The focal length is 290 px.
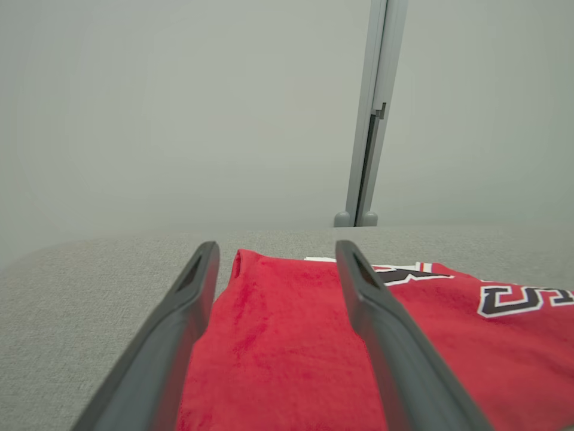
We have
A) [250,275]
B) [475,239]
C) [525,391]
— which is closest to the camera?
[525,391]

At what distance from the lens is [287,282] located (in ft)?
0.773

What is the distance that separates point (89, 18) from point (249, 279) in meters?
0.628

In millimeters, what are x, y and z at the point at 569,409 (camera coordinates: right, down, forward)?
(171, 117, 160)

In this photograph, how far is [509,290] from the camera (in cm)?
20.2

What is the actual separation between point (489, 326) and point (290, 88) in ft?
1.878

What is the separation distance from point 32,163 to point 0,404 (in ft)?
2.129

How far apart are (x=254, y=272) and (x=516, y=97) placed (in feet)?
2.508

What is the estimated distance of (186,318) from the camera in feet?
0.237

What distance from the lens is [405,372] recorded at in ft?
0.198

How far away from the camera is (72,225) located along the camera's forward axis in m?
0.723

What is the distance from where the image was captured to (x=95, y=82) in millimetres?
591

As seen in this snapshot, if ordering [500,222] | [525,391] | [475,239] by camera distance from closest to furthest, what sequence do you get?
1. [525,391]
2. [475,239]
3. [500,222]

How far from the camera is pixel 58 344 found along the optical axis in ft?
0.757

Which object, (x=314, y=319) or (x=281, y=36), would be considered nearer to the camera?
(x=314, y=319)

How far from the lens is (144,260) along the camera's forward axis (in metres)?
0.349

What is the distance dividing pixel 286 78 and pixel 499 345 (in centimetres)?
59.2

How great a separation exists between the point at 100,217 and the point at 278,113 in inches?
20.14

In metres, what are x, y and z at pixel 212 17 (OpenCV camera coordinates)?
(-0.142, -0.380, 0.563)

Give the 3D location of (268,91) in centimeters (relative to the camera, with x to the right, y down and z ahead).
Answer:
(-3.9, -26.5, 62.8)

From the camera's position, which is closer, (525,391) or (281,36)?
(525,391)

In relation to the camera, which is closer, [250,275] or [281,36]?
[250,275]

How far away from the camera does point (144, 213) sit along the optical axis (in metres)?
0.725
